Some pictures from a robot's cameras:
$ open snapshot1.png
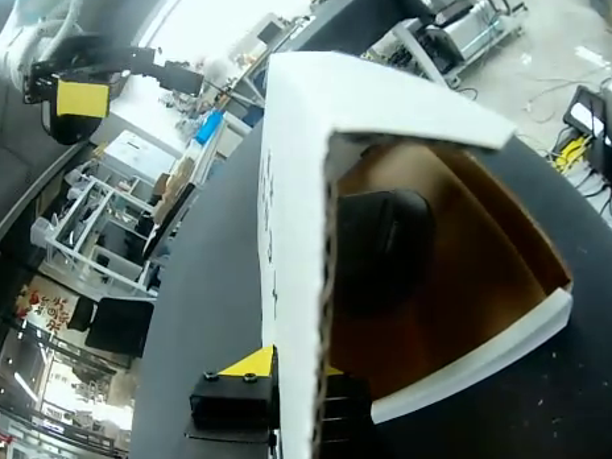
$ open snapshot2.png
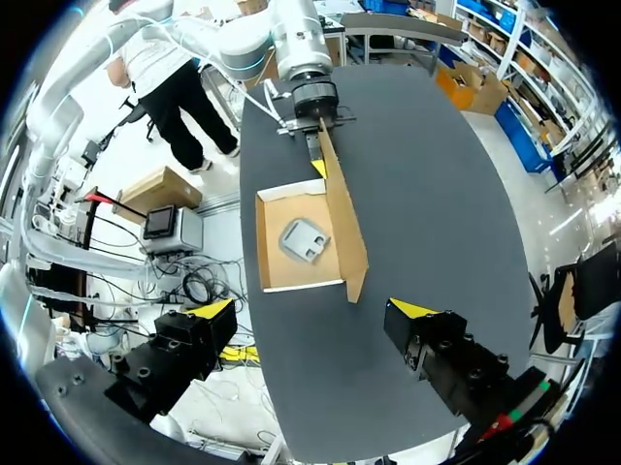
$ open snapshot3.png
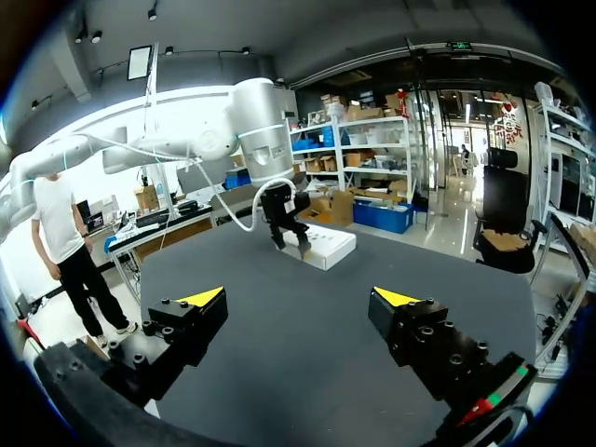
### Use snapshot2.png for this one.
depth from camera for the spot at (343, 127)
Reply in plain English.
I'd say 0.47 m.

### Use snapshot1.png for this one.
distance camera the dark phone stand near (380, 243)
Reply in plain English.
0.16 m, roughly.

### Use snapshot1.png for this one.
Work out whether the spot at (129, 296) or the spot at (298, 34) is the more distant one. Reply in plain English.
The spot at (129, 296) is deeper.

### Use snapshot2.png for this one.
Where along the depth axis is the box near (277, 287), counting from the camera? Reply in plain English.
About 0.38 m.

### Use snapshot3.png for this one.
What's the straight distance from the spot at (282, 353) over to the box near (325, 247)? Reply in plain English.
It's about 0.29 m.

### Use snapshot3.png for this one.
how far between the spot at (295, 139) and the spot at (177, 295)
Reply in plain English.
approx 3.95 m

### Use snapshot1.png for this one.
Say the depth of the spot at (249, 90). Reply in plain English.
That's 3.93 m.

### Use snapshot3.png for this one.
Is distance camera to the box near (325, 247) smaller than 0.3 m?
No.

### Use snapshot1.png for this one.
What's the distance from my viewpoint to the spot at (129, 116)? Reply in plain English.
It's 3.67 m away.

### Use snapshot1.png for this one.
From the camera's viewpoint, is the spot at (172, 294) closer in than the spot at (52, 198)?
Yes.

